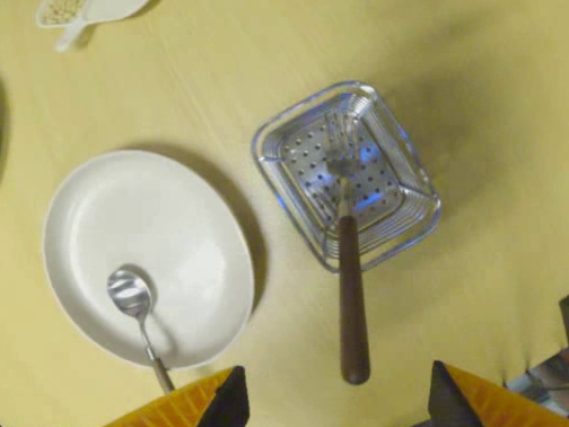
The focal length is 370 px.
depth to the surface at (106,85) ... 30.0cm
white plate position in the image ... (160,214)
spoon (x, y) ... (136,302)
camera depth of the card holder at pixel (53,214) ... card holder not found
